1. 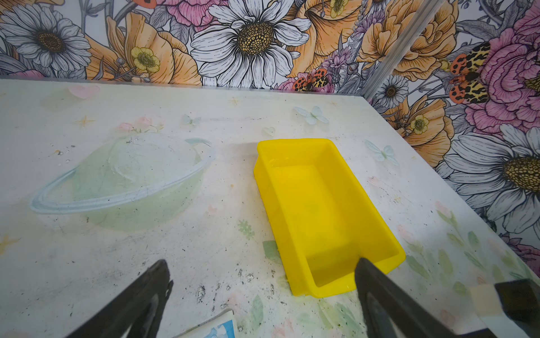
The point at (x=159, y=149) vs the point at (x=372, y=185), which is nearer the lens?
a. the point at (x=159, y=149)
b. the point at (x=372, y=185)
a. the point at (x=159, y=149)

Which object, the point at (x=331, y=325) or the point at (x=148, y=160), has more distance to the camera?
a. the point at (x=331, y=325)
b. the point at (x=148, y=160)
b. the point at (x=148, y=160)

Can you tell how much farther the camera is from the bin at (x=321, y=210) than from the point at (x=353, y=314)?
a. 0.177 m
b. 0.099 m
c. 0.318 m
b. 0.099 m

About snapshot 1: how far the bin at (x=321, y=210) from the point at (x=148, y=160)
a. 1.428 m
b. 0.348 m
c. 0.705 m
b. 0.348 m

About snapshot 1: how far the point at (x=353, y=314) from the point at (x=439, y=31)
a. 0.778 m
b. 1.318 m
a. 0.778 m

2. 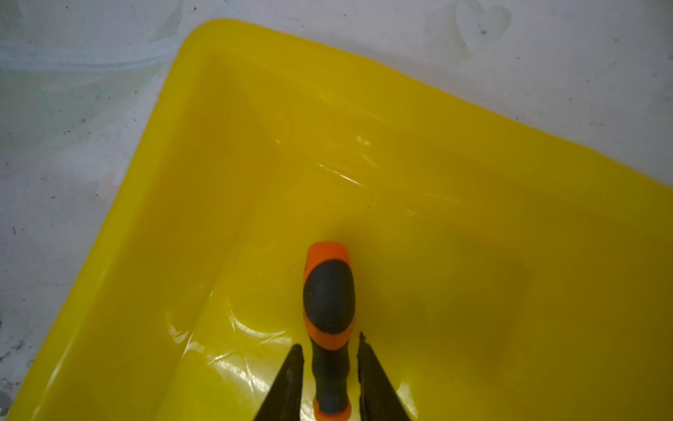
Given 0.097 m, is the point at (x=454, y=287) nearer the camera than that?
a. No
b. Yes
a. No

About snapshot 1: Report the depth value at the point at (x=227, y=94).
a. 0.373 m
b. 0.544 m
b. 0.544 m

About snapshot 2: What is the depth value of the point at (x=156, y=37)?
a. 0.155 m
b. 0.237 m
a. 0.155 m

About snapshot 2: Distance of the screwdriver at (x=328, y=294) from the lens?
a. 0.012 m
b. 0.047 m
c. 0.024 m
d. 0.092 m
d. 0.092 m

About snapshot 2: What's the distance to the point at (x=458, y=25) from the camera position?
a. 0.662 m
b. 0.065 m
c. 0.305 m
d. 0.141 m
d. 0.141 m

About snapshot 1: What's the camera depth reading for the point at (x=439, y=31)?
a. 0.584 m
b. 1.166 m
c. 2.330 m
a. 0.584 m

